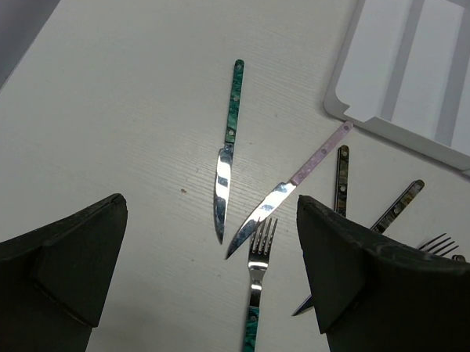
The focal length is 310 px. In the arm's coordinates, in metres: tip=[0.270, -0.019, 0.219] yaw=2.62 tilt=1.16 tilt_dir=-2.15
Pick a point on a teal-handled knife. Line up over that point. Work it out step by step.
Teal-handled knife: at (225, 154)
Spot straight below the gripper: (191, 230)
Offset right in the image ≈ 0.039 m
Offset up in the image ≈ 0.091 m
Image right, in the arm's axes = (cos(yaw), sin(yaw)) = (cos(2.62), sin(2.62)) = (-0.867, 0.498)
Image up, in the arm's axes = (-sin(yaw), cos(yaw)) = (-0.498, -0.867)
Move = offset right × image right + offset up × image up = 0.039 × (-0.867, 0.498) + 0.091 × (-0.498, -0.867) = (-0.079, -0.059) m
Goal = tip + move = (0.270, -0.019) + (-0.079, -0.059) = (0.191, -0.078) m
Distance to move = √((-0.079)² + (-0.059)²) = 0.099 m
Lined up before the move (within 0.02 m)? 0.099 ≥ 0.02, so no
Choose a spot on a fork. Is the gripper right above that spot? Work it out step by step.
Fork: at (261, 244)
Spot straight below the gripper: (191, 230)
Offset right in the image ≈ 0.081 m
Offset up in the image ≈ -0.015 m
Image right, in the arm's axes = (cos(yaw), sin(yaw)) = (cos(2.62), sin(2.62)) = (-0.867, 0.498)
Image up, in the arm's axes = (-sin(yaw), cos(yaw)) = (-0.498, -0.867)
Move = offset right × image right + offset up × image up = 0.081 × (-0.867, 0.498) + (-0.015) × (-0.498, -0.867) = (-0.063, 0.053) m
Goal = tip + move = (0.270, -0.019) + (-0.063, 0.053) = (0.207, 0.034) m
Distance to move = √((-0.063)² + 0.053²) = 0.082 m
Lined up (within 0.02 m)? 0.082 ≥ 0.02, so no
